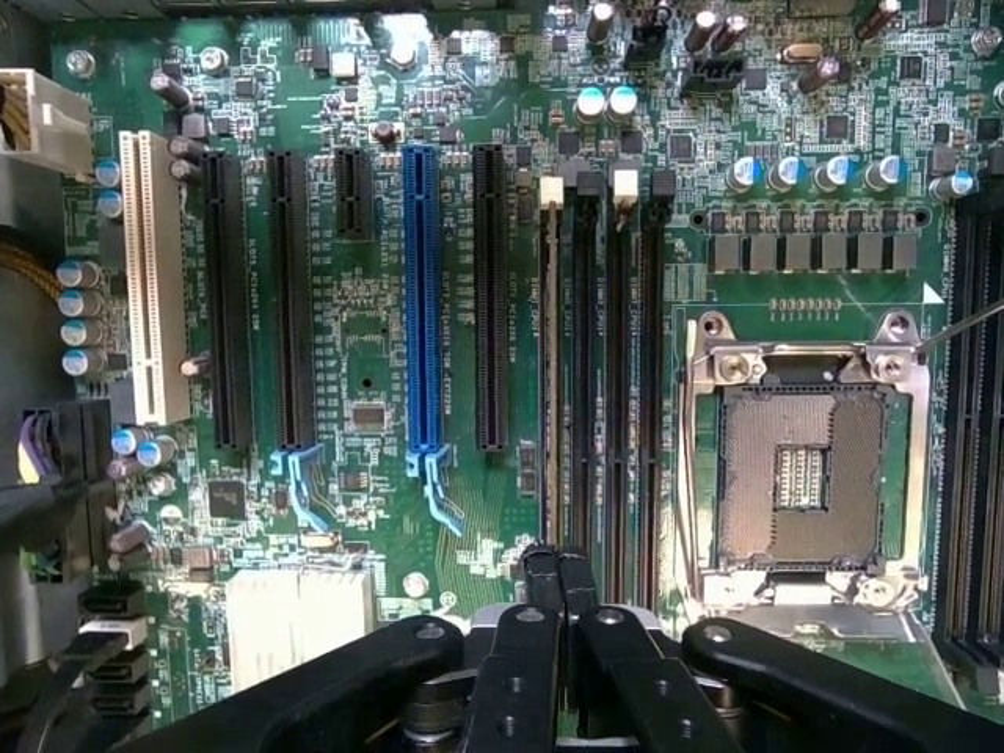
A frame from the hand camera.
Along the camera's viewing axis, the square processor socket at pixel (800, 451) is 0.189 meters out.
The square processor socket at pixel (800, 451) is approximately 0.048 meters in width.
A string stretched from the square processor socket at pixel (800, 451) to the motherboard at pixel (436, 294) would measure 0.122 meters.
